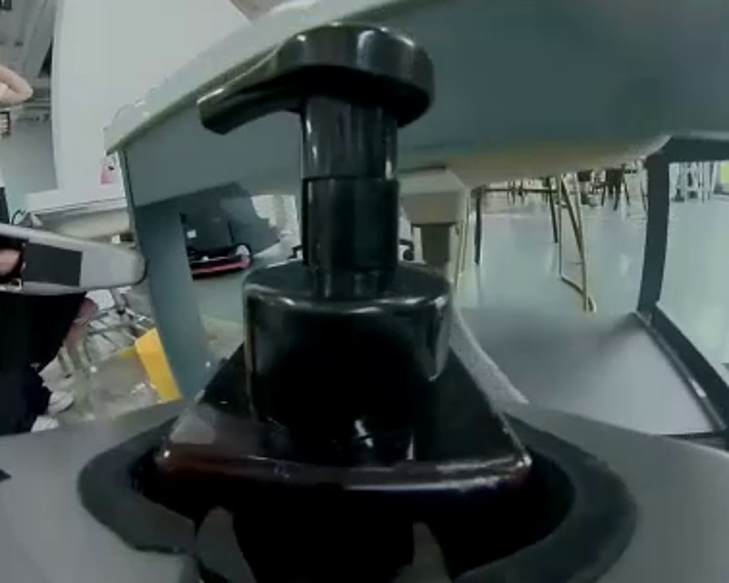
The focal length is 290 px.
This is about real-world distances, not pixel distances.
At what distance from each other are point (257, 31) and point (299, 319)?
0.205 metres

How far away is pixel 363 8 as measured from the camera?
124 mm

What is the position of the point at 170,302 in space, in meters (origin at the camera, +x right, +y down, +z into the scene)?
(-0.258, 0.019, 0.345)

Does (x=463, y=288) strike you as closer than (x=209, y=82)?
No

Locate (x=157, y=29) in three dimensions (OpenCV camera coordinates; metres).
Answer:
(-1.975, -2.451, 1.720)

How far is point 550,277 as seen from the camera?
966 millimetres

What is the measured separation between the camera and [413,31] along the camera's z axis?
0.437 ft

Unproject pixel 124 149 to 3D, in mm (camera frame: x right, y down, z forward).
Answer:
(-280, -159, 251)

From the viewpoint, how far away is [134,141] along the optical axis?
0.783ft

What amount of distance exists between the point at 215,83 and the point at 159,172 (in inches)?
4.97

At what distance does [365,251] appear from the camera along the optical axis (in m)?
0.074

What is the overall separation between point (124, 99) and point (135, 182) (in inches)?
103.46

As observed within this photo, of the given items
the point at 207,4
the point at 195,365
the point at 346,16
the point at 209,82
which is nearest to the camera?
the point at 346,16

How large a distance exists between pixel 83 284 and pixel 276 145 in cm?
14.9

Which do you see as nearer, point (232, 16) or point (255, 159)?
point (255, 159)

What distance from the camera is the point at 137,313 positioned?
1.156 metres

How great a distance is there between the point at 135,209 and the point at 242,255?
1.213m

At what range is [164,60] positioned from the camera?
1.890 meters

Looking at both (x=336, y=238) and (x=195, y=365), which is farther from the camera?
(x=195, y=365)

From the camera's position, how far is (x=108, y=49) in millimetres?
1383

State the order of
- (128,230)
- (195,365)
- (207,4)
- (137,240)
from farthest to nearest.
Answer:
(207,4), (128,230), (195,365), (137,240)

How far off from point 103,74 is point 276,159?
284.4 centimetres

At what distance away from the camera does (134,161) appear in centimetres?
25.3
